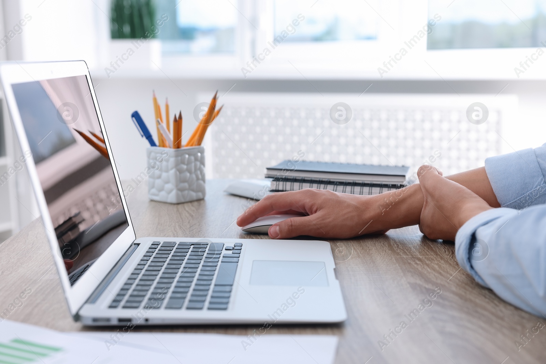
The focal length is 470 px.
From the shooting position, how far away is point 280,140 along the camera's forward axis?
2.13 metres

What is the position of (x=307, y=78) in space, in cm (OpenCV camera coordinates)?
(15, -45, 203)

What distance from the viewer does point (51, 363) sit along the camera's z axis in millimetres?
390

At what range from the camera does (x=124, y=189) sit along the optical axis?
110 centimetres

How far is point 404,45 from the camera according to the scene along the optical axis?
2.08 m

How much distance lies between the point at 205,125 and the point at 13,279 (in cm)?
52

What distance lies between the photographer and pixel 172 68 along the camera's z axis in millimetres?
2248

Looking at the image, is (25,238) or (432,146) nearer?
(25,238)

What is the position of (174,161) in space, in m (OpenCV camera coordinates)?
(-0.20, -0.04, 0.98)

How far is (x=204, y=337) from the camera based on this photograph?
0.44 metres

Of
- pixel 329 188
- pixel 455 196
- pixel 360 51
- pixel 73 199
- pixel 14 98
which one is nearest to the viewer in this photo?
pixel 14 98

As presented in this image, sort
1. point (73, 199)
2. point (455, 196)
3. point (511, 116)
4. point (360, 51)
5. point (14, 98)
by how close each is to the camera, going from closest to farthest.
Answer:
point (14, 98), point (73, 199), point (455, 196), point (511, 116), point (360, 51)

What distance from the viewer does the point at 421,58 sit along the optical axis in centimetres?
208

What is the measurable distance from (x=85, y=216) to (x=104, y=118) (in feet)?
6.60

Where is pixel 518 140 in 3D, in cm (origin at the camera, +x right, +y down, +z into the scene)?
(99, -17, 189)

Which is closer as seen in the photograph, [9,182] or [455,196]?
[455,196]

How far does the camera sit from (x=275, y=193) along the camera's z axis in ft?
2.57

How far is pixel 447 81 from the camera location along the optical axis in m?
1.93

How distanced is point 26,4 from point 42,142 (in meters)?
1.94

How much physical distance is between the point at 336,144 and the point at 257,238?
4.48ft

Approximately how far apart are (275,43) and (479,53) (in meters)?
0.91

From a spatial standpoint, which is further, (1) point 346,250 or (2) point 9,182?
(2) point 9,182

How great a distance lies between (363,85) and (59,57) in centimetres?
142
